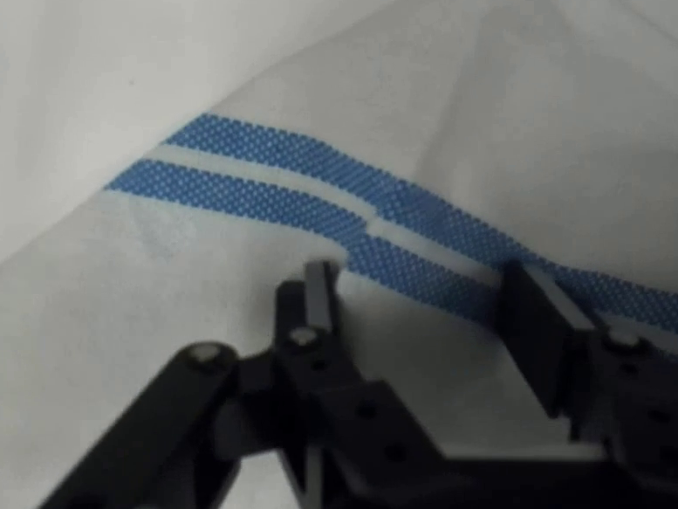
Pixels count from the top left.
Let me know the depth of the spot at [440, 354].
Answer:
16.5cm from the camera.
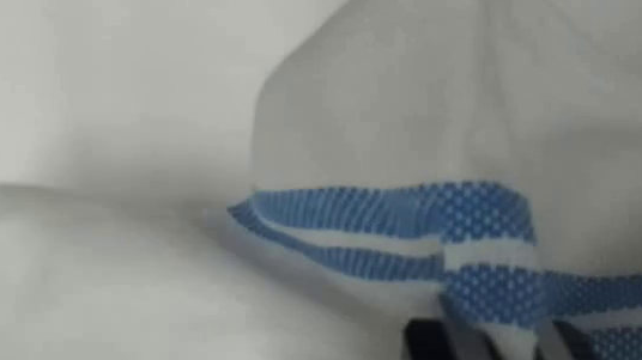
Let me know the depth of the spot at [149, 95].
Answer:
27.6cm from the camera.
